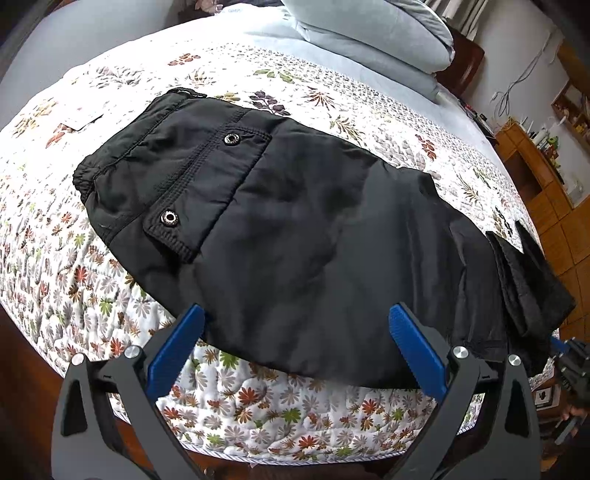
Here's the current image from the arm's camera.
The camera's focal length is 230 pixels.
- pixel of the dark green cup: no dark green cup in this image
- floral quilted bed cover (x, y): (257, 413)
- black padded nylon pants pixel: (295, 221)
